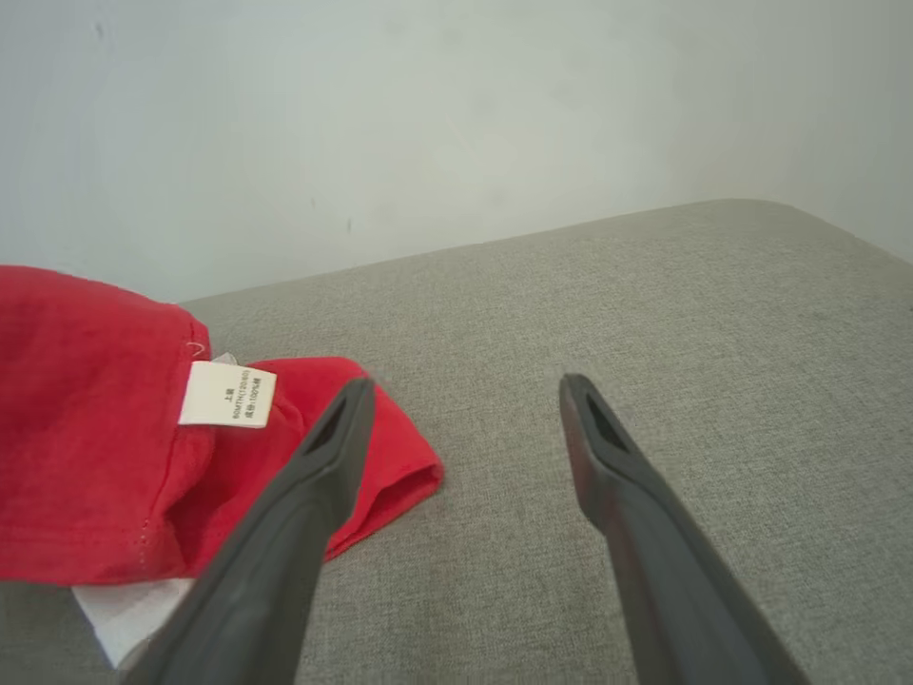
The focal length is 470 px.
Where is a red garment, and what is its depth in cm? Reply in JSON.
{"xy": [49, 483], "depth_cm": 14.0}
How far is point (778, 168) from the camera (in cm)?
55.2
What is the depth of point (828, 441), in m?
0.190
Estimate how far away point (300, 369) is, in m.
0.241
